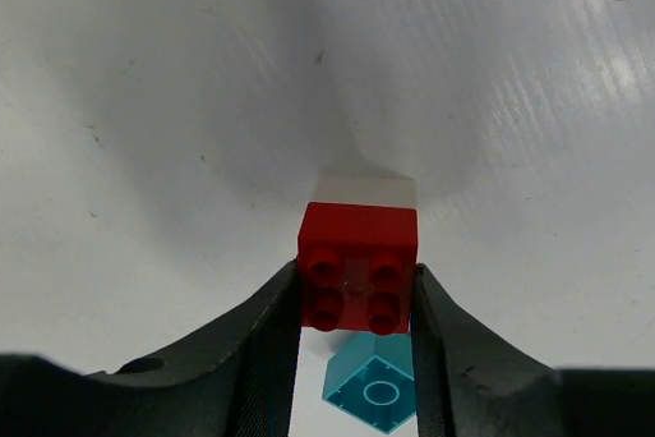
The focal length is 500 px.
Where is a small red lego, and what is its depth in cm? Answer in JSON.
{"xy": [358, 248], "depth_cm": 13.4}
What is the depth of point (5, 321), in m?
0.20
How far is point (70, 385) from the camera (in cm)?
4.1
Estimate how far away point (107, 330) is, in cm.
20.2
